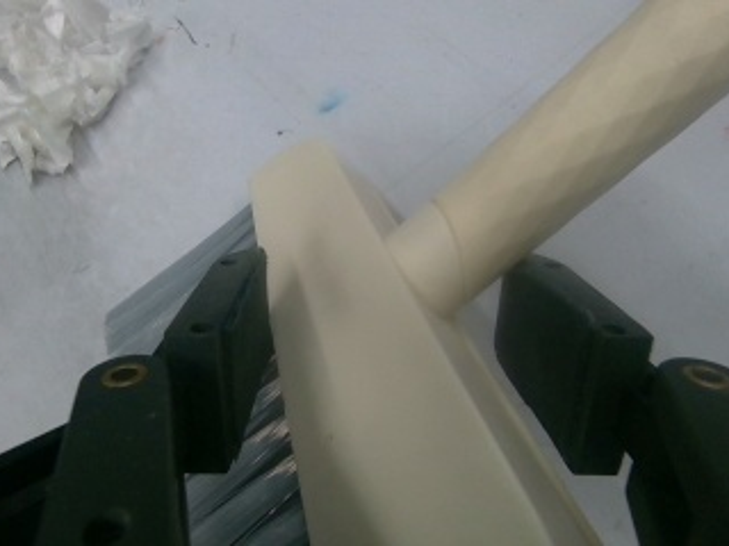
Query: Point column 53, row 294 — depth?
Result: around 17.2 cm
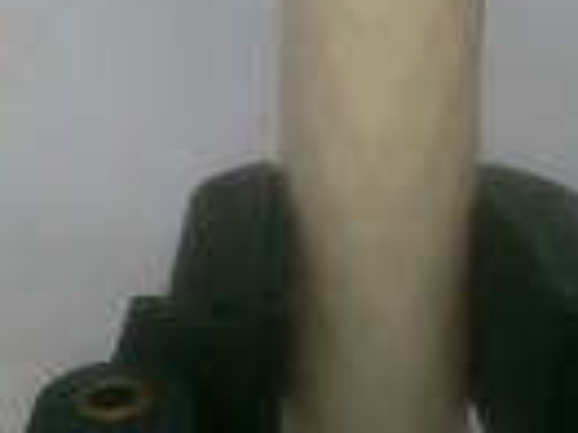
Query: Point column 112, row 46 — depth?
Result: around 22.9 cm
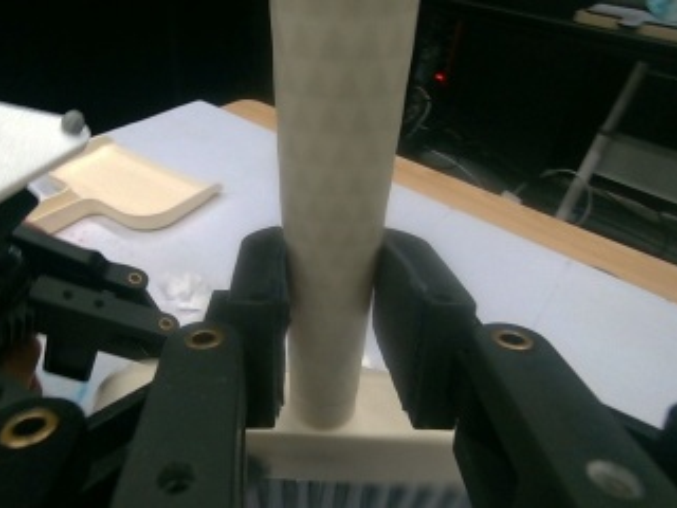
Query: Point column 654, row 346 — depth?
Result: around 37.6 cm
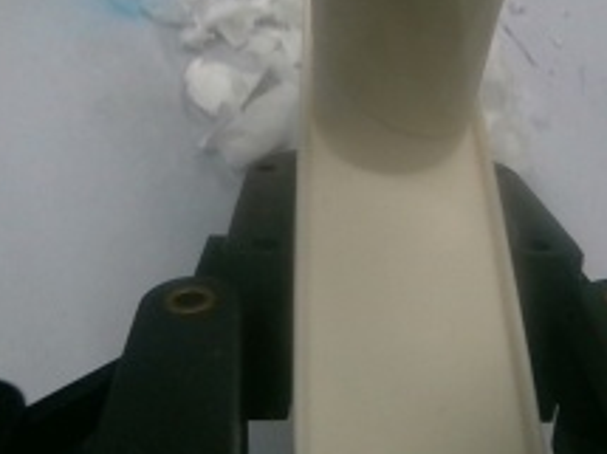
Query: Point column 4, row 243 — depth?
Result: around 17.6 cm
